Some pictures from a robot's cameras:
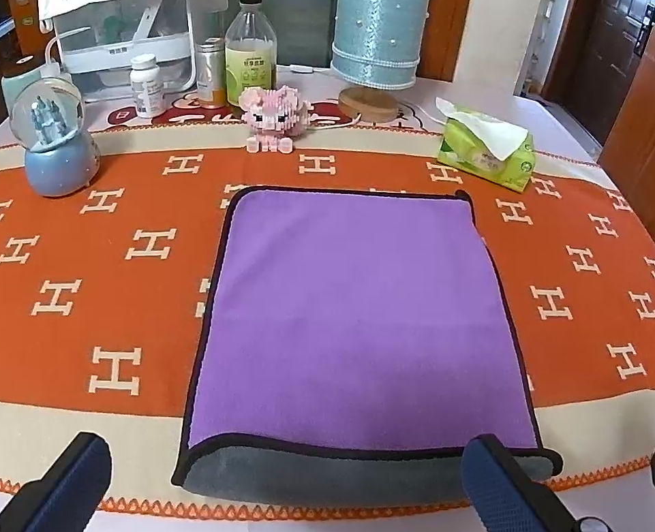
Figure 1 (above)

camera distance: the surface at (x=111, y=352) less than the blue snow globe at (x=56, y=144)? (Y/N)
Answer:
Y.
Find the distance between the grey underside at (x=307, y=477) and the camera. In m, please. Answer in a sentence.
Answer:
Seen from the camera, the grey underside at (x=307, y=477) lies at a depth of 0.256m.
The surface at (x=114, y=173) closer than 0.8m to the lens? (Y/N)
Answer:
Y.
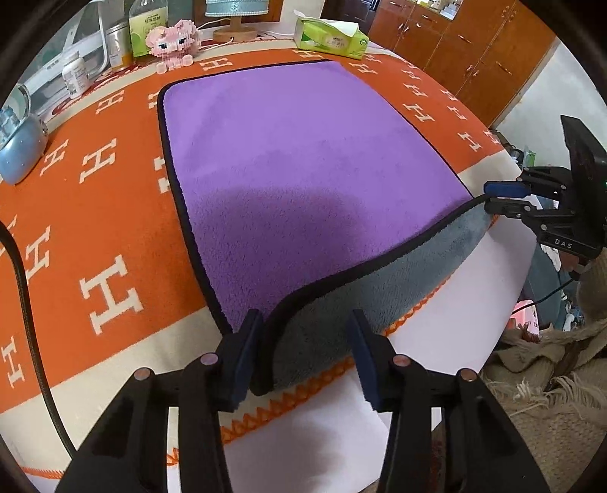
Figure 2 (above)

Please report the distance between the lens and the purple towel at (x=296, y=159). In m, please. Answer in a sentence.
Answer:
The picture puts the purple towel at (x=296, y=159) at a depth of 0.181m.
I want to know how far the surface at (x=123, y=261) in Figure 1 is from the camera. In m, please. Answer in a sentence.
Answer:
From the lens, the surface at (x=123, y=261) in Figure 1 is about 0.392m away.
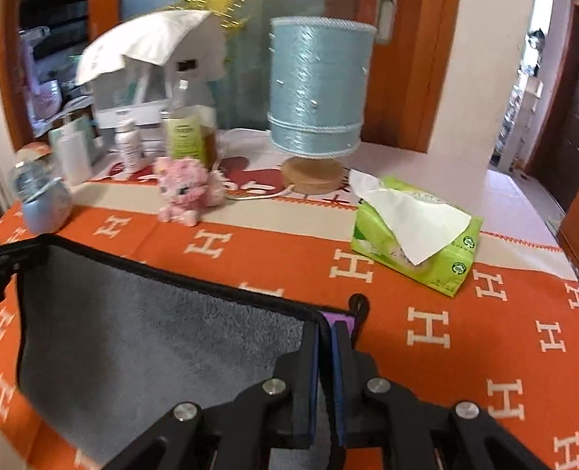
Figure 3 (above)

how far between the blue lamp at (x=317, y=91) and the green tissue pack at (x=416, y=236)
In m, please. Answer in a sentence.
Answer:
A straight line from the blue lamp at (x=317, y=91) to the green tissue pack at (x=416, y=236) would be 0.204m long.
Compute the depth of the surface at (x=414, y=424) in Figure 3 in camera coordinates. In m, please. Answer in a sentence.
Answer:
Relative to the camera, the surface at (x=414, y=424) in Figure 3 sits at a depth of 0.055m.
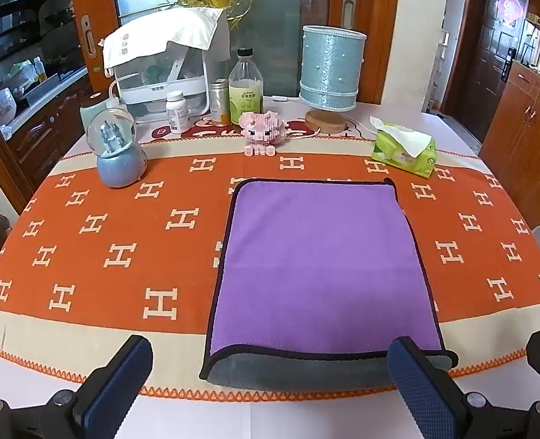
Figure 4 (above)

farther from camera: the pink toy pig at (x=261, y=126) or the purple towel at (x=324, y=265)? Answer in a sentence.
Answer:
For the pink toy pig at (x=261, y=126) versus the purple towel at (x=324, y=265), the deeper object is the pink toy pig.
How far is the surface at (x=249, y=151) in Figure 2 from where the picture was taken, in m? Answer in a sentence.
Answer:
The camera sees the surface at (x=249, y=151) in Figure 2 at a depth of 0.175m.
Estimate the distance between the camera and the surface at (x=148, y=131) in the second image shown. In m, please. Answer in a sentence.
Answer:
The range from the camera to the surface at (x=148, y=131) in the second image shown is 0.175m.
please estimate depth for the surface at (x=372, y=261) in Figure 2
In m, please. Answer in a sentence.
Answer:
The surface at (x=372, y=261) in Figure 2 is at a depth of 0.149m.
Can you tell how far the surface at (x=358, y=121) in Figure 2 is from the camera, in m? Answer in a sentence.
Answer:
The surface at (x=358, y=121) in Figure 2 lies at roughly 0.223m from the camera.
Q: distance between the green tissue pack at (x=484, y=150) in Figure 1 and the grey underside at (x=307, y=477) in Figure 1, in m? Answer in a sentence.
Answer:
Measured point to point, the green tissue pack at (x=484, y=150) in Figure 1 and the grey underside at (x=307, y=477) in Figure 1 are 0.453m apart.
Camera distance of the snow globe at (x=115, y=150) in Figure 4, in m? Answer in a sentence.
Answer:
The snow globe at (x=115, y=150) in Figure 4 lies at roughly 0.456m from the camera.
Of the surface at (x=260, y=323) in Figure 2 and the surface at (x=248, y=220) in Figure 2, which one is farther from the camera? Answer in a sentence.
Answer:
Comparing the surface at (x=248, y=220) in Figure 2 with the surface at (x=260, y=323) in Figure 2, the object at greater depth is the surface at (x=248, y=220) in Figure 2.
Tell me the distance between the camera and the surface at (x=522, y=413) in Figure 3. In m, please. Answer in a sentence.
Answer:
The surface at (x=522, y=413) in Figure 3 sits 0.160m from the camera.
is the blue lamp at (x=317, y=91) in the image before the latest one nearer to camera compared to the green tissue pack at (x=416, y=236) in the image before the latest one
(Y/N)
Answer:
N.
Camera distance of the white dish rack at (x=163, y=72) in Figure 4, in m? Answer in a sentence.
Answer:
From the lens, the white dish rack at (x=163, y=72) in Figure 4 is about 0.606m away.
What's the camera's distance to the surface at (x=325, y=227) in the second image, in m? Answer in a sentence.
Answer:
The surface at (x=325, y=227) in the second image has a depth from the camera of 0.161m.
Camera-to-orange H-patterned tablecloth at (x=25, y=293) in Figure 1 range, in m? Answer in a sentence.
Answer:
The distance between the camera and the orange H-patterned tablecloth at (x=25, y=293) in Figure 1 comes out to 0.351m.
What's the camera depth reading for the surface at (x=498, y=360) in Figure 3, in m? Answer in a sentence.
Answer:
The distance between the lens and the surface at (x=498, y=360) in Figure 3 is 0.208m.
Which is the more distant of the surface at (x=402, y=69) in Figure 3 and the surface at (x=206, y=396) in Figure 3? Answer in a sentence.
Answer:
When the surface at (x=402, y=69) in Figure 3 and the surface at (x=206, y=396) in Figure 3 are compared by camera distance, the farther is the surface at (x=402, y=69) in Figure 3.
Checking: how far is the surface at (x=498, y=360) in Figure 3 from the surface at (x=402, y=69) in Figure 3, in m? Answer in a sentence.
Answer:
The segment joining the surface at (x=498, y=360) in Figure 3 and the surface at (x=402, y=69) in Figure 3 has a length of 0.534m.
